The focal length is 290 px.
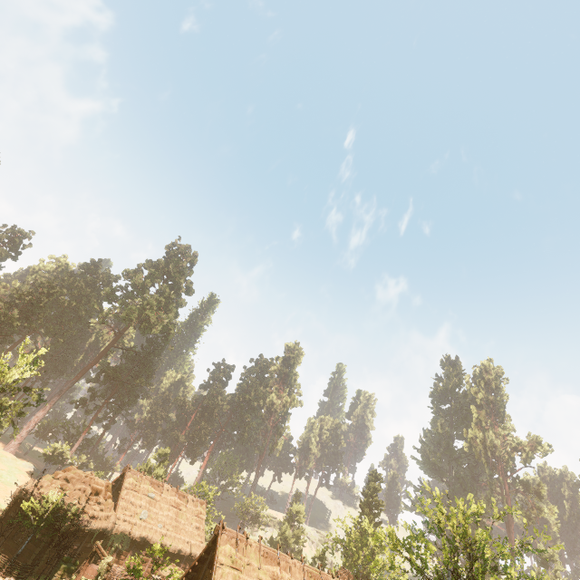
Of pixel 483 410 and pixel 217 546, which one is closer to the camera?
pixel 217 546

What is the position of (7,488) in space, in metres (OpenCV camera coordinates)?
(-37.63, 26.52, 38.66)

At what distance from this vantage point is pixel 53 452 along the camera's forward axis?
47.1 m

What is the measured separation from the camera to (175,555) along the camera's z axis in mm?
32562

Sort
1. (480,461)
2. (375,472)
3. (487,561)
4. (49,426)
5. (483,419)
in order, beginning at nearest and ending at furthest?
(487,561) → (375,472) → (49,426) → (480,461) → (483,419)

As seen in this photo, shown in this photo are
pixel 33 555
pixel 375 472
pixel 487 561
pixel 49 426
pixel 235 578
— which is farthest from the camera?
pixel 49 426

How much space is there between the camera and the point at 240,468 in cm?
7775

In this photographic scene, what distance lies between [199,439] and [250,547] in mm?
55388

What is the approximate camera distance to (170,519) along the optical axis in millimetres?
34188

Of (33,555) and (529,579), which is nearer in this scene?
(529,579)

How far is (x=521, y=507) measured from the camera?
64812 mm

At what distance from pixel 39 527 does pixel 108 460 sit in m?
49.9

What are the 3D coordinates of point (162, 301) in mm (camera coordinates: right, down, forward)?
(-29225, 2600, 66562)

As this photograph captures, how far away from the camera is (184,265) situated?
73.3 m

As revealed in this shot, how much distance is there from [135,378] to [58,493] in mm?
43920

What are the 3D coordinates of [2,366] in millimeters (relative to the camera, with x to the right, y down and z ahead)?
(-29285, 7794, 29516)

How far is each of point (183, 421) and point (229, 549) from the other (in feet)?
215

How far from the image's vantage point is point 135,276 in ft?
220

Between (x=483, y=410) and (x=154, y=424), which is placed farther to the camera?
(x=483, y=410)

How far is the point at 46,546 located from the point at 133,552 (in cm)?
1028

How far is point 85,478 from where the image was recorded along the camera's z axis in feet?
89.4

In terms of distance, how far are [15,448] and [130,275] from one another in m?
36.6

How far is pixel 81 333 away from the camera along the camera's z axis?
68.9m
